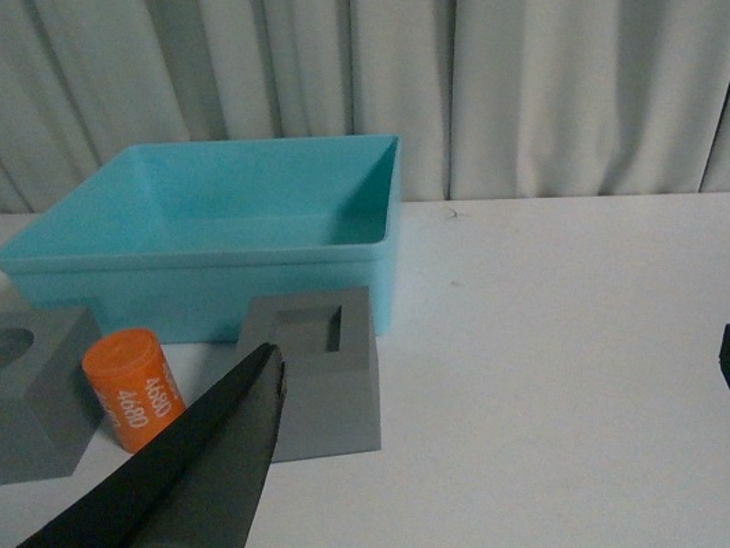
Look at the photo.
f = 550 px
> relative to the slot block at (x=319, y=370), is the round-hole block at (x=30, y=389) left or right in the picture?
Left.
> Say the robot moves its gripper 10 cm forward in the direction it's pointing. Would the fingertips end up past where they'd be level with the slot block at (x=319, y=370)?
No.
